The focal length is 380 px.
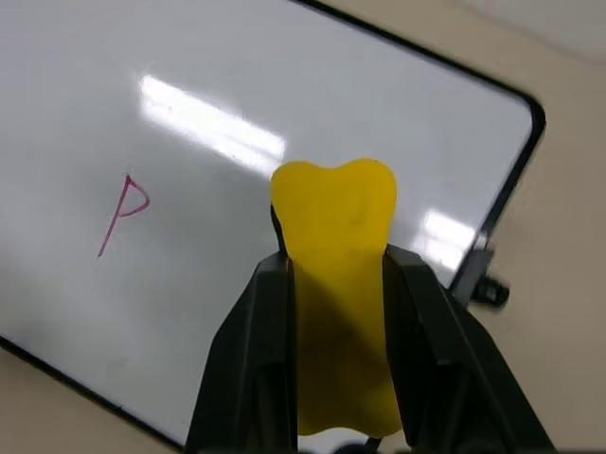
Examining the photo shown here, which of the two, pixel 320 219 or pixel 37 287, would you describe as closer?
pixel 320 219

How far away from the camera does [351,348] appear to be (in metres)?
0.089

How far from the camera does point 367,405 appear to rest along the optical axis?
0.089 metres

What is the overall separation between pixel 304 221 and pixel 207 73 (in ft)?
0.346

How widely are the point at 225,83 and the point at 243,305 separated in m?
0.120

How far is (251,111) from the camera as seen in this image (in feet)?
0.532

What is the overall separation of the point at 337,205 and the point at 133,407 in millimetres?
138

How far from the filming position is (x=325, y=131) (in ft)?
0.523

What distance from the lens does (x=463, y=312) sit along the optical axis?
2.72 inches

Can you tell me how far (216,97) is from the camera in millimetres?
164

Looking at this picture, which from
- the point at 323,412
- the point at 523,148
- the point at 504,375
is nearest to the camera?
the point at 504,375

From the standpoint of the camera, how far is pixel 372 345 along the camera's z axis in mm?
89

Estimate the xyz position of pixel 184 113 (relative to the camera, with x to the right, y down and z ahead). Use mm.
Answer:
(-50, -50, 165)

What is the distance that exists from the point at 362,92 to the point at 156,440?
6.98 inches

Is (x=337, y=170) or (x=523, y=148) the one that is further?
(x=523, y=148)

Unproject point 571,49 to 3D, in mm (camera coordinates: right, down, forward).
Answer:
(119, -78, 161)

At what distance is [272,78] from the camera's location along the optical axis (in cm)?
16.2

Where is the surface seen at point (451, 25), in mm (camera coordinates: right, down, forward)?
(66, -88, 160)

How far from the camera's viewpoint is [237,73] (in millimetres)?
163

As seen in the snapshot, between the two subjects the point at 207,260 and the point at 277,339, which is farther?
the point at 207,260

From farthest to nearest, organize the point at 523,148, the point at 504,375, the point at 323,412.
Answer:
the point at 523,148, the point at 323,412, the point at 504,375

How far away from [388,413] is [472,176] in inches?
3.96
